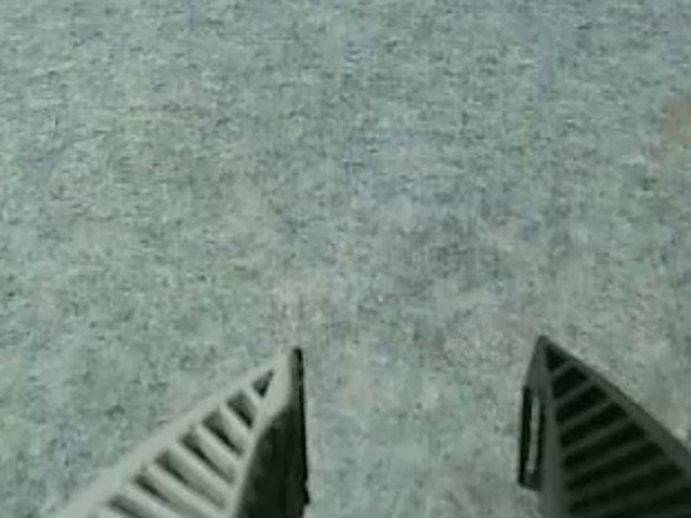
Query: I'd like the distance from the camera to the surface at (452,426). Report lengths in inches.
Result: Approximately 8 in.
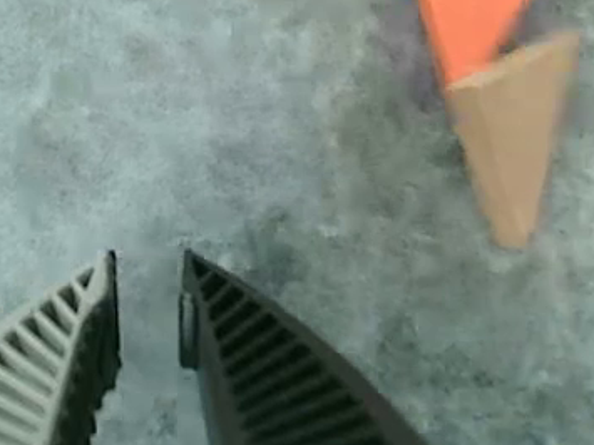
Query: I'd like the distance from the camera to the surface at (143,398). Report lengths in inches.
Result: Approximately 5 in.
